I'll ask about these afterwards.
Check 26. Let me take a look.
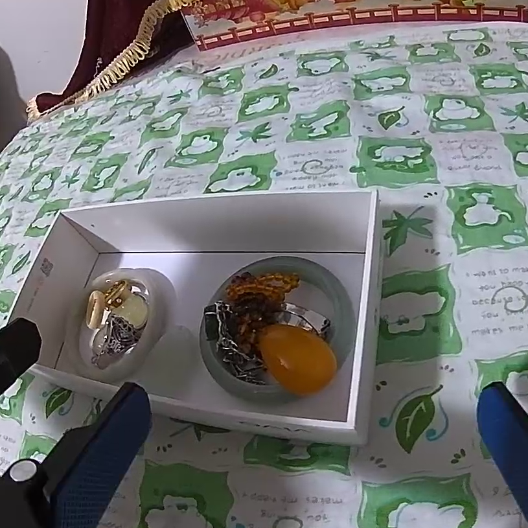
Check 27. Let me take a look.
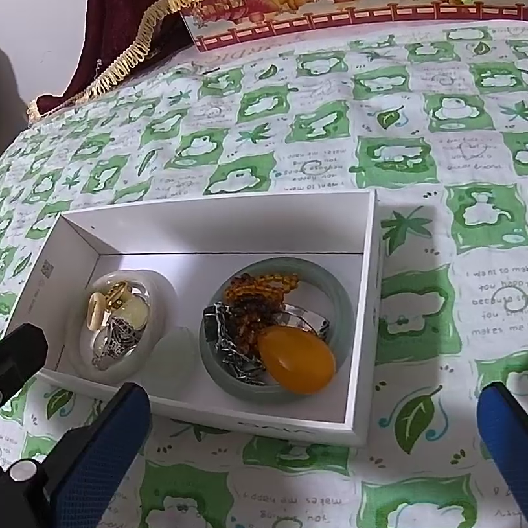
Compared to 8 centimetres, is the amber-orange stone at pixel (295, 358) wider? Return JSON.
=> {"value": false}
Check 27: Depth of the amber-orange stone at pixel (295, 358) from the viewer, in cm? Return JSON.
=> {"value_cm": 15.1}
